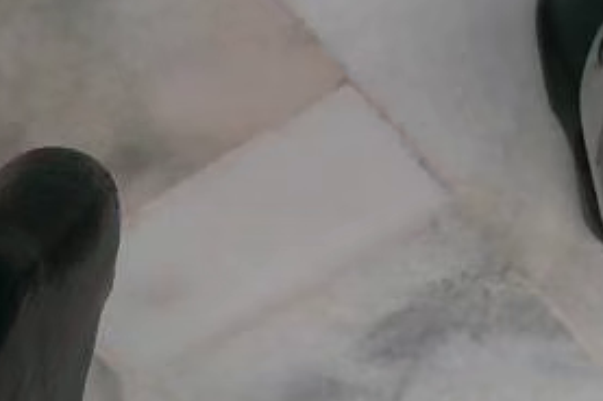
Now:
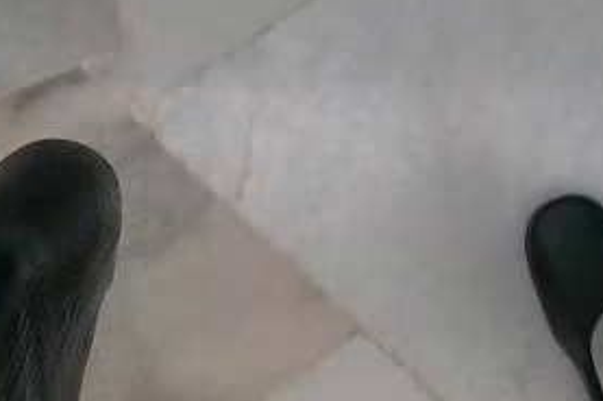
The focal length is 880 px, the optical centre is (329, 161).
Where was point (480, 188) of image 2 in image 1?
out of view
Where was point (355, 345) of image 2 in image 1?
[344, 94]
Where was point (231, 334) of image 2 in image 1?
[218, 71]
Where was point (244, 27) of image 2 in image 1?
out of view
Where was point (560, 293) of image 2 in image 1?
[562, 59]
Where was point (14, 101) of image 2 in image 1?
out of view
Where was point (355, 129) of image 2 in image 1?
out of view
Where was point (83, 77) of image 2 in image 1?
out of view
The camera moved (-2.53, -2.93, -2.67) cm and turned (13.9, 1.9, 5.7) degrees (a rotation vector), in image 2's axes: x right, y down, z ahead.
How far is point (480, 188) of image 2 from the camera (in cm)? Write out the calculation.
In image 1: out of view, so can't triangulate
Depth ≈ 61.3 cm
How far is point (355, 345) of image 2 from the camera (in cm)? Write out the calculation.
In image 1: (344, 94)
Lens distortion: small
Corrected for the turn = (344, 94) rotated by (-13.9, -1.9, -5.7) degrees = (319, 309)
Shift in x = 319 - 355 = -36 px
Pixels from centre = 319 - 329 = -10 px
Depth = (focal length · move right - pixels from centre · move ahead) / shift = (880 · (-2.53) - (-10) · (-2.67)) / (-36) = (-2226.4 - 26.7) / (-36) = -2253.1 / (-36) = 62.6 cm
